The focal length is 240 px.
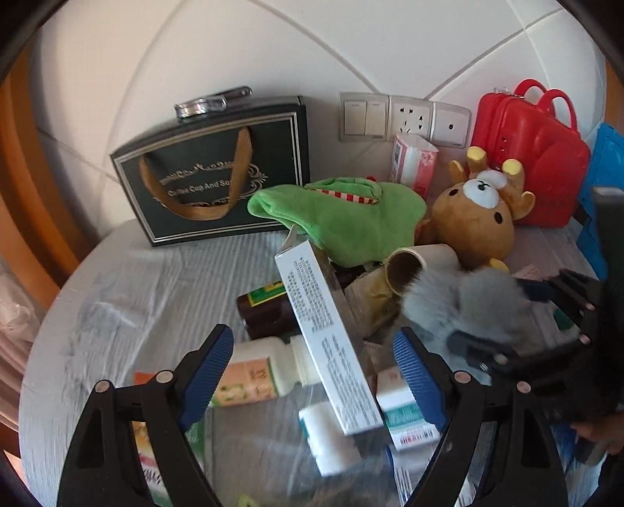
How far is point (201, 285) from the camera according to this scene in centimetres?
28.2

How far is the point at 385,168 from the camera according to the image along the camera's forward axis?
15.47 inches

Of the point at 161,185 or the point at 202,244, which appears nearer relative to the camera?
the point at 161,185

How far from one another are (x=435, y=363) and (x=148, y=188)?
33.8cm

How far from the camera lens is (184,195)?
0.28 metres

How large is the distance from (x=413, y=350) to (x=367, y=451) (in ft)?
0.42

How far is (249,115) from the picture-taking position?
22.3 cm

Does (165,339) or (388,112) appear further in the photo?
(388,112)

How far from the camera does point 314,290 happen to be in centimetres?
16.3

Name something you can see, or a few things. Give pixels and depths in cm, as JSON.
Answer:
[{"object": "long white box", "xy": [328, 343], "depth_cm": 15.3}, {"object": "white bottle", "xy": [257, 374], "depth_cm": 15.9}, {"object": "brown bottle", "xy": [269, 312], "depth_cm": 19.9}, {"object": "dark gift bag", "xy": [211, 176], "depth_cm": 27.0}]

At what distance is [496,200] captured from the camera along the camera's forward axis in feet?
0.69

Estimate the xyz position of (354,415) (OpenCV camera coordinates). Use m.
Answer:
(0.030, 0.103, 0.137)

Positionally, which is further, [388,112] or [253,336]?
[388,112]

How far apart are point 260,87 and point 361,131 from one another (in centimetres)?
17.7

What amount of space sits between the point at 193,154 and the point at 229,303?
0.610 feet

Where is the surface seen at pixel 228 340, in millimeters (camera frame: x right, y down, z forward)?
(-39, 36, 104)

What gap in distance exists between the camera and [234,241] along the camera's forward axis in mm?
337

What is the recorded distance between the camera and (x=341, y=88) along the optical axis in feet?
0.97
